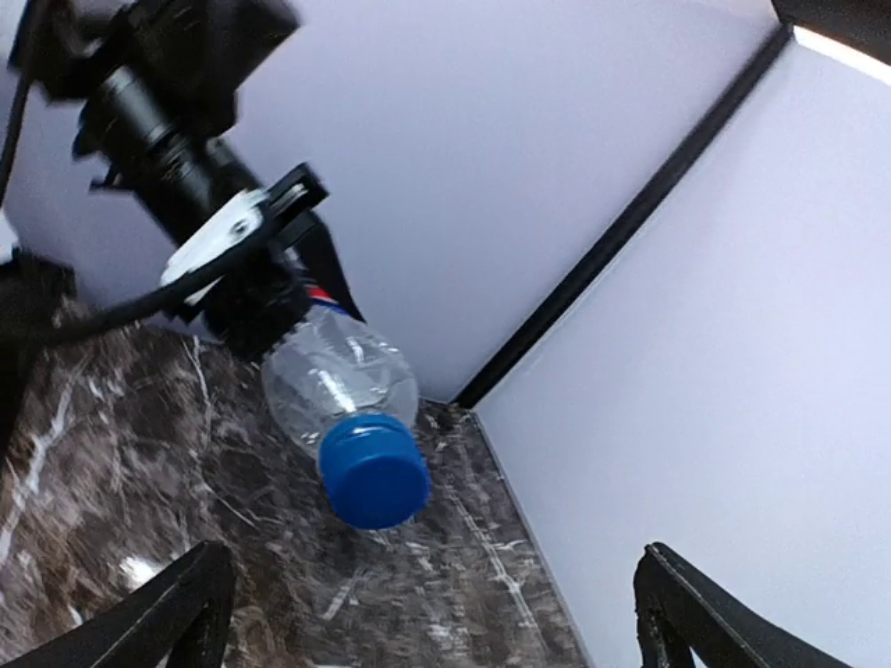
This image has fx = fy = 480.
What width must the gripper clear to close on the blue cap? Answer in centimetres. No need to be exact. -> About 3 cm
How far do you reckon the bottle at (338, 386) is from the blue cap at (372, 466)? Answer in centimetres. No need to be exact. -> About 4 cm
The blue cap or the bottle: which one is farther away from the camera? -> The bottle
